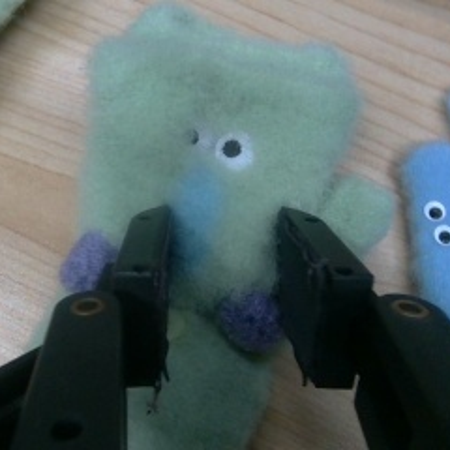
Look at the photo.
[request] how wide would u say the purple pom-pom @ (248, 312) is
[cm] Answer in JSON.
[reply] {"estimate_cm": 1.2}
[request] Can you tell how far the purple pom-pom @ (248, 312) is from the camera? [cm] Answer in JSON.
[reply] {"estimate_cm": 8.8}
